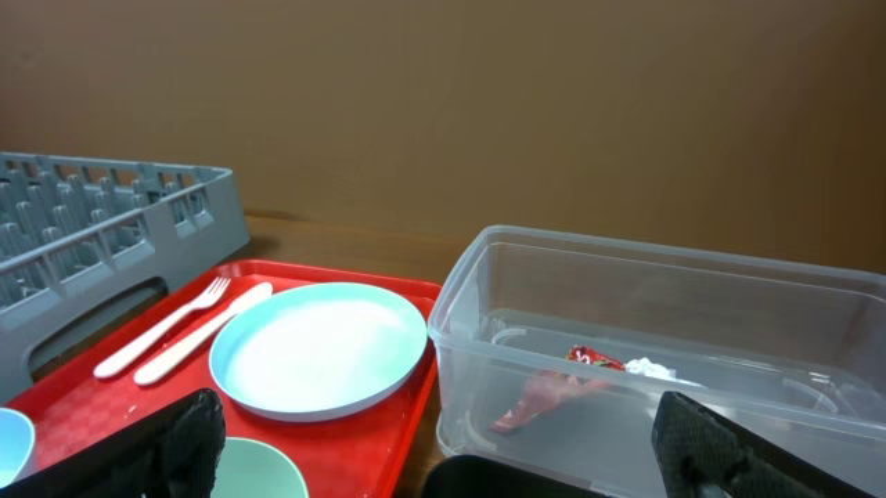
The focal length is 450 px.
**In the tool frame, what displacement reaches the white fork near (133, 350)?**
left by 27.0 cm / down by 17.3 cm / forward by 24.4 cm

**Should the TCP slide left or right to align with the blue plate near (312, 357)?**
left

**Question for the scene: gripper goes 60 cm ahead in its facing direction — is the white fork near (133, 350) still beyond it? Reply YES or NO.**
NO

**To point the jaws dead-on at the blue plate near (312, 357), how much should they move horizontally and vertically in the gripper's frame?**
left by 11.2 cm / down by 17.9 cm

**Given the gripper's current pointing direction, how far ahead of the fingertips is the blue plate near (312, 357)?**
24.4 cm

